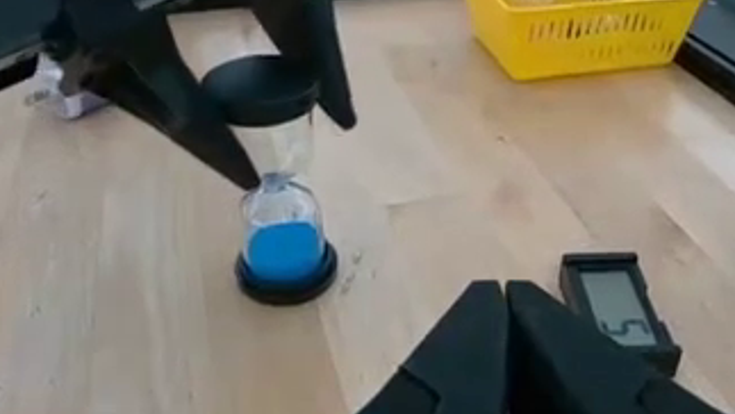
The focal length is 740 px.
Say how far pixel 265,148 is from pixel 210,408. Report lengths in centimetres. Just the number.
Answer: 10.1
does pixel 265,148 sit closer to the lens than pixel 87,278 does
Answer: Yes
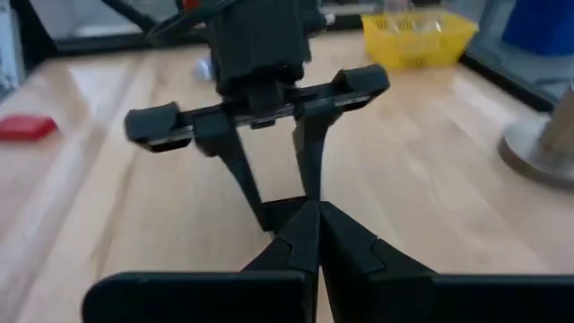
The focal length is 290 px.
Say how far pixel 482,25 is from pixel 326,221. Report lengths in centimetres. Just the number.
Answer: 324.7
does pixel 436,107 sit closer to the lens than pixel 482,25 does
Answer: Yes
